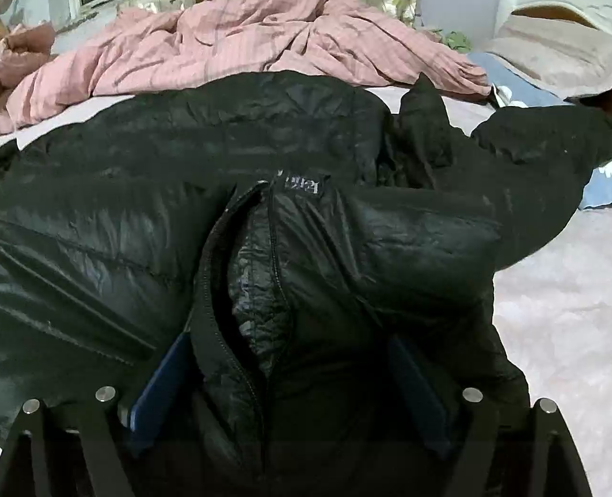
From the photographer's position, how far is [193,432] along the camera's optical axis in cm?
7.4

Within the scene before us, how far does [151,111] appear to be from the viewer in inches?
10.28

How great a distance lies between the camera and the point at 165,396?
0.07m

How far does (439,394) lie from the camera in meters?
0.07

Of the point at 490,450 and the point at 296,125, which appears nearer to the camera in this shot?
the point at 490,450

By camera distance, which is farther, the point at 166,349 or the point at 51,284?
the point at 51,284

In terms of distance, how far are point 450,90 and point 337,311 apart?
493 mm

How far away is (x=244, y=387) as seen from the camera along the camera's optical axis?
81 mm

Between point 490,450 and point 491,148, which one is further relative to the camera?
point 491,148

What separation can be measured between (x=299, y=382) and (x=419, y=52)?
0.51 m

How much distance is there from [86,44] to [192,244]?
74.8 centimetres

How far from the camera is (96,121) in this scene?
0.27 m

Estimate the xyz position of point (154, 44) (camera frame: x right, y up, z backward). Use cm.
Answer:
(-30.9, 43.4, -43.8)

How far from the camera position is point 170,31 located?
0.49 m

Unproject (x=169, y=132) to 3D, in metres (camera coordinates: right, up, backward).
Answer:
(-0.129, 0.112, -0.242)

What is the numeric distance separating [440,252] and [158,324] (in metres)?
0.11

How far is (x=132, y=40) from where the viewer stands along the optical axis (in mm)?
445
